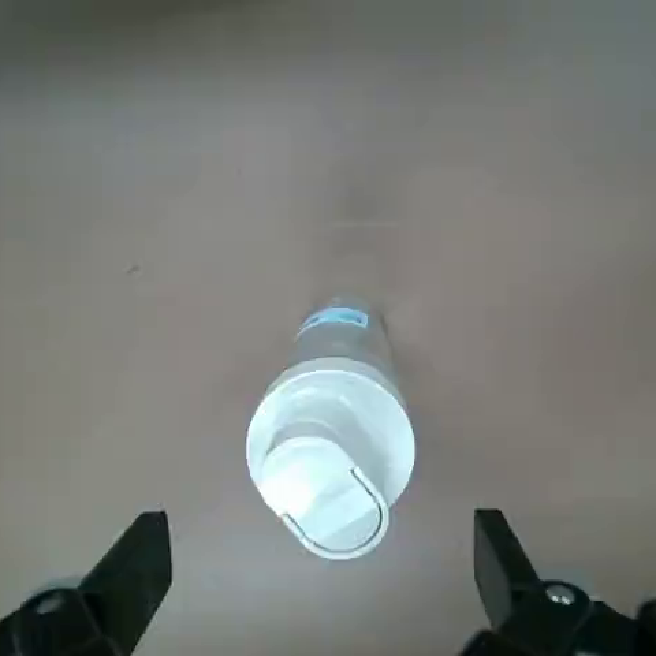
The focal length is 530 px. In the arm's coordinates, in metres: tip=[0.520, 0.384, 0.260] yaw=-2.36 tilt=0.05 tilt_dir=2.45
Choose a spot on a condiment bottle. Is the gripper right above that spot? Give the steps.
Condiment bottle: pixel (331, 451)
Where the gripper would land: (326, 515)
Gap right in the picture ≈ 0.002 m
Gap up in the picture ≈ 0.021 m
Picture right, in the arm's axes = (cos(yaw), sin(yaw)) = (cos(-2.36), sin(-2.36)) = (-0.710, -0.704)
Picture up, in the arm's axes = (-sin(yaw), cos(yaw)) = (0.704, -0.710)
Move = gap right × picture right + gap up × picture up = 0.002 × (-0.710, -0.704) + 0.021 × (0.704, -0.710) = (0.013, -0.016) m
Goal = tip + move = (0.520, 0.384) + (0.013, -0.016) = (0.533, 0.368) m
Distance to move = √(0.013² + (-0.016)²) = 0.021 m
Lined up (within 0.02 m)? 0.021 ≥ 0.02, so no
